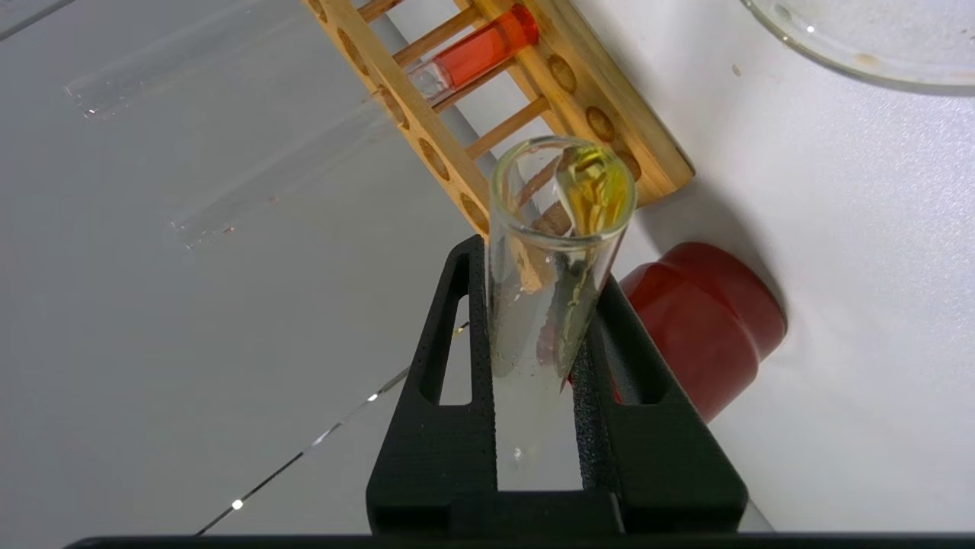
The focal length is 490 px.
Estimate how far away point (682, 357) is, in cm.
21.1
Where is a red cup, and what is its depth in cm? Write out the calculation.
Position in the image: (705, 306)
Edges: (669, 251), (752, 380)
Apparent size = sqrt((752 - 669)^2 + (380 - 251)^2) = 153 px
True size: about 7.0 cm
Distance from the camera = focal length * true size / apparent size = 490 * 7.0 / 153 = 22.4 cm
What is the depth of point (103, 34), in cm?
39.8
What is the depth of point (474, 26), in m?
0.25
